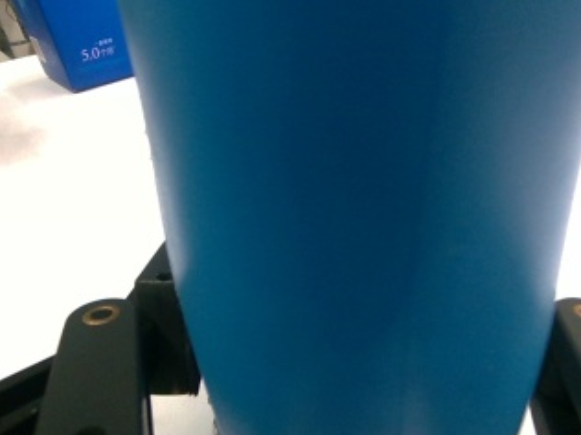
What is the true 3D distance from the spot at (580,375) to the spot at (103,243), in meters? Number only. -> 0.195
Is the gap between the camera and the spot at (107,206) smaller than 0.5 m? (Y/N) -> Y
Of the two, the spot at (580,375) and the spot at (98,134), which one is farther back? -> spot at (98,134)
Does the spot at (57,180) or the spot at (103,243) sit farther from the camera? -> spot at (57,180)
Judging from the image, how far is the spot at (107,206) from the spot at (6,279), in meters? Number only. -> 0.062
